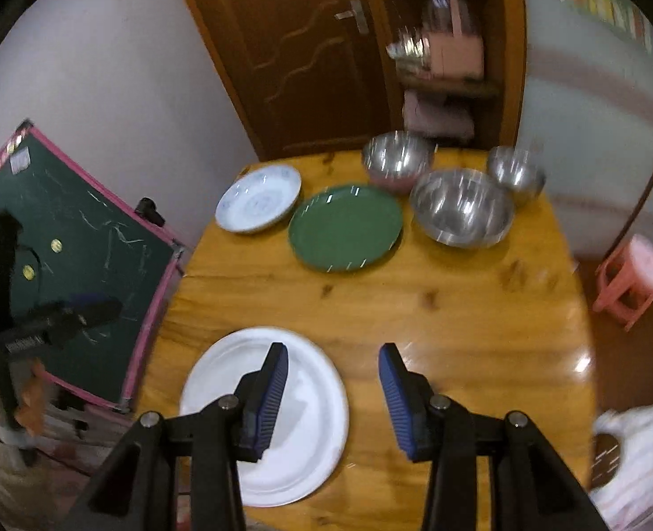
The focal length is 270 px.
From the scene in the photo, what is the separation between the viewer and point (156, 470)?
0.044m

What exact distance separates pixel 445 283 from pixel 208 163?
4.213ft

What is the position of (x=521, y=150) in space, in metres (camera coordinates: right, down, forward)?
(0.606, -0.372, 0.635)

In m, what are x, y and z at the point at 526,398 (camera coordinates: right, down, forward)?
(0.228, 0.148, 0.220)

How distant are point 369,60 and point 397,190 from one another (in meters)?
1.070

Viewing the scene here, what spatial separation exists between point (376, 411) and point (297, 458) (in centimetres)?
10.5

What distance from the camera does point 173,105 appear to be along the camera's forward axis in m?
0.926

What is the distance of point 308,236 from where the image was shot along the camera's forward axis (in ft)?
1.391

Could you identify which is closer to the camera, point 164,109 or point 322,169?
point 322,169

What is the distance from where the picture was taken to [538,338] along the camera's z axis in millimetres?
252

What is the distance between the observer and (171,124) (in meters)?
0.946

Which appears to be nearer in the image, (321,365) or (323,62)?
(321,365)

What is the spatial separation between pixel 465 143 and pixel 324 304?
0.963m

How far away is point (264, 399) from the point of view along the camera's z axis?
77 mm

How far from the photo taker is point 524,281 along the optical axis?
29.9 centimetres

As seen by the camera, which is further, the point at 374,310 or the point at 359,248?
the point at 359,248

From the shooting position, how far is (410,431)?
0.059 m

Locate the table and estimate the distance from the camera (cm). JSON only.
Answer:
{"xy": [465, 320], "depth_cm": 29.6}
